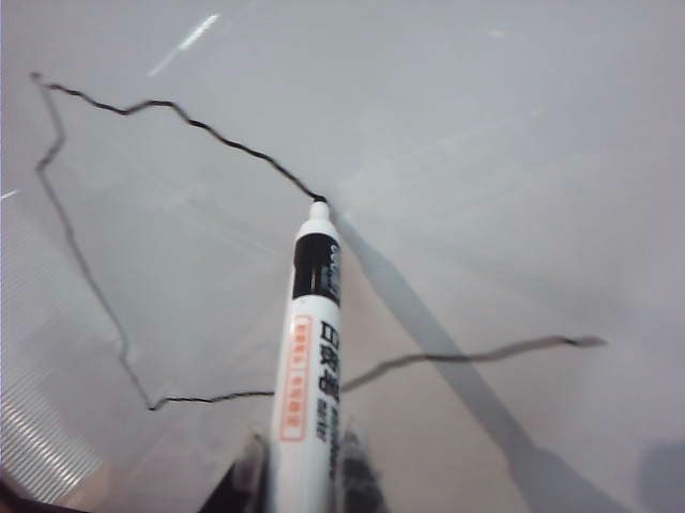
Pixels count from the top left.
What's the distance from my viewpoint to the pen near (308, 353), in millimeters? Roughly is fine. 108
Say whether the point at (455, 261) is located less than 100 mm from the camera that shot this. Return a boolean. false
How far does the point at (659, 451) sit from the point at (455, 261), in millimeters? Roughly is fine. 107
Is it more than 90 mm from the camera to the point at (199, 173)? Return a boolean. true
